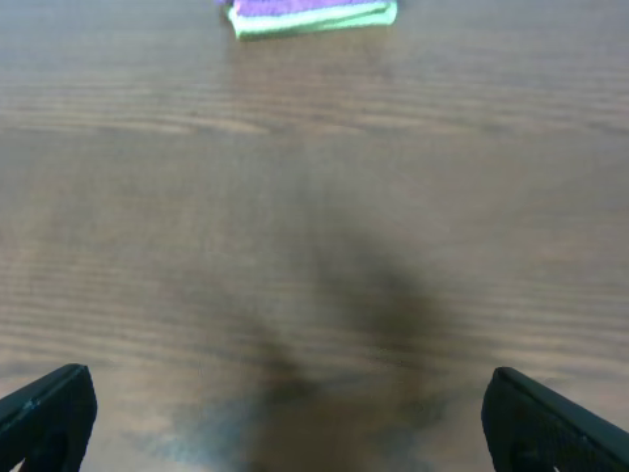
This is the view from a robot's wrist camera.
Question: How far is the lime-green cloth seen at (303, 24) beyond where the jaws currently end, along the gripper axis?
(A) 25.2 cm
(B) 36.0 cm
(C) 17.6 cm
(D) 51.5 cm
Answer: (B)

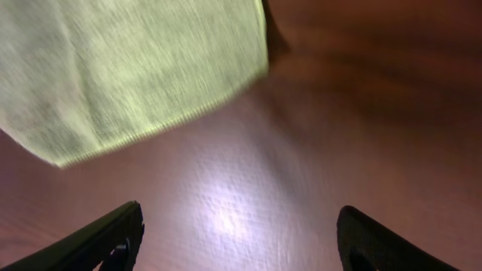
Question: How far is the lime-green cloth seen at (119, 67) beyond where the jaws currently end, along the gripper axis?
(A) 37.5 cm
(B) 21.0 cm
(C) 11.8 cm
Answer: (C)

